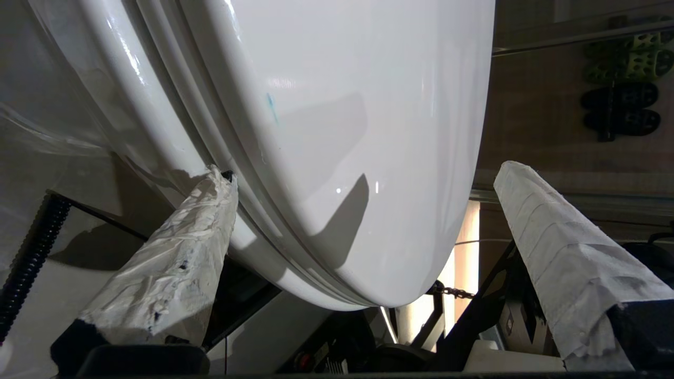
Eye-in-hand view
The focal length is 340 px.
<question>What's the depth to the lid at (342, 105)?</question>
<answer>14.5 cm.</answer>
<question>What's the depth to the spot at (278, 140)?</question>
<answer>12.2 cm.</answer>
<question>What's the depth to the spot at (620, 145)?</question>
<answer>125.9 cm.</answer>
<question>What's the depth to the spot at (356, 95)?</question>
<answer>15.4 cm.</answer>
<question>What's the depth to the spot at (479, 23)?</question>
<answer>29.8 cm.</answer>
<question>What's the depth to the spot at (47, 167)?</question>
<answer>42.1 cm.</answer>
